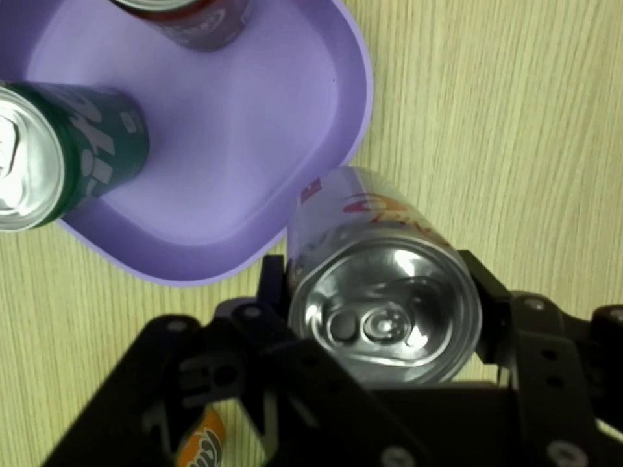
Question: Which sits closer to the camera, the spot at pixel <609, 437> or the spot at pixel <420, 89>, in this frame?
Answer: The spot at pixel <609, 437>

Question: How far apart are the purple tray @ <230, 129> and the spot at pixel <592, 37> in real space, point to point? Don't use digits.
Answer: Two hundred eight millimetres

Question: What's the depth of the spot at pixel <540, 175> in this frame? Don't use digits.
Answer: Two hundred ninety-five millimetres

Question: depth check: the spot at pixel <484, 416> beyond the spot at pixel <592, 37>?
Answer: No

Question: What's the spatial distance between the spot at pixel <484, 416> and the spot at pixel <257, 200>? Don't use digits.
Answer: Two hundred twelve millimetres

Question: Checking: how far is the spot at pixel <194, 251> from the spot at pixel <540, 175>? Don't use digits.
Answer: Two hundred thirteen millimetres

